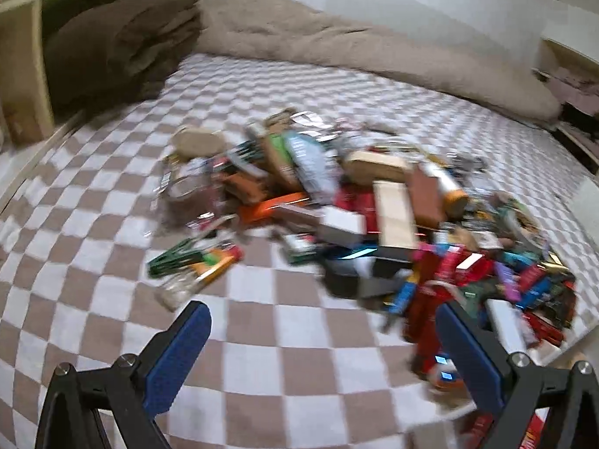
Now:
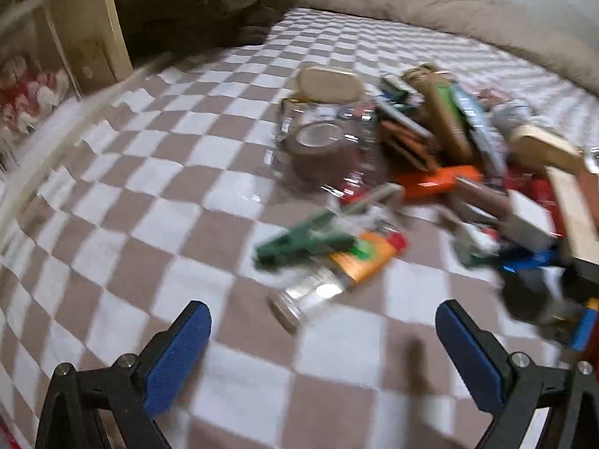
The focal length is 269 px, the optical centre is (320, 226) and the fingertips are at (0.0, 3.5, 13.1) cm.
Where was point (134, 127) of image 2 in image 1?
[60, 184]
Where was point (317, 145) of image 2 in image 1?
[181, 195]
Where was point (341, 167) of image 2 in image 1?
[200, 207]
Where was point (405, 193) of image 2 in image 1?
[240, 220]
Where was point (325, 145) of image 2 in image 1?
[184, 194]
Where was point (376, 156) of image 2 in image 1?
[223, 196]
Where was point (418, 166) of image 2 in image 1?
[246, 201]
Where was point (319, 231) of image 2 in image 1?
[182, 251]
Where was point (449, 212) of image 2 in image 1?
[281, 228]
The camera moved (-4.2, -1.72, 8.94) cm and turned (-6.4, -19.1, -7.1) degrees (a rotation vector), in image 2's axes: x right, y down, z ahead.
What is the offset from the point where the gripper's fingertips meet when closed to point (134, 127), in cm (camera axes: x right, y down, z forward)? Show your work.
Same point in image 1: (60, 184)
Lens distortion: too large to triangulate
Estimated depth ≈ 22.1 cm
Right of the camera ≈ -19.9 cm
Down from the camera ≈ -10.6 cm
Offset = (right, down, depth) - fingertips = (-19.9, -10.6, 22.1) - (0.0, 3.5, 13.1) = (-19.9, -14.1, 9.0) cm
Between the fingers? no
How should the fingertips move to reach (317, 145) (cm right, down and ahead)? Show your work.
Same point in image 1: (181, 195)
Lens distortion: too large to triangulate
Estimated depth ≈ 16.3 cm
Right of the camera ≈ -0.2 cm
Down from the camera ≈ -5.1 cm
Offset = (right, down, depth) - fingertips = (-0.2, -5.1, 16.3) - (0.0, 3.5, 13.1) = (-0.2, -8.6, 3.2) cm
Between the fingers? no
